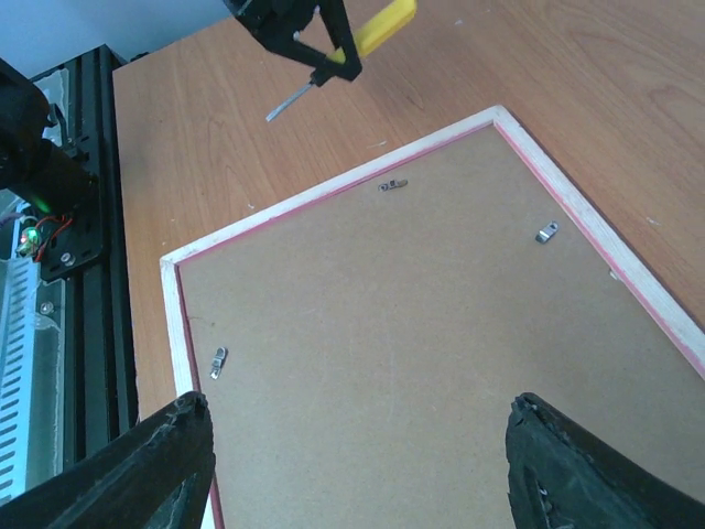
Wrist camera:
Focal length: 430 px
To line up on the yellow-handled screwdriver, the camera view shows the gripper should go up.
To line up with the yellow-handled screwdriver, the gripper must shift right.
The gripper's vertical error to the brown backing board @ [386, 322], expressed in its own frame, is 11.5 centimetres down.
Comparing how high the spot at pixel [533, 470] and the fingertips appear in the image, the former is lower.
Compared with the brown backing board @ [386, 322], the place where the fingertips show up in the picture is lower.
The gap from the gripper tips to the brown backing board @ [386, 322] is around 22.6 centimetres.
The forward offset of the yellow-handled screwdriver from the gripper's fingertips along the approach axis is 31.0 centimetres.
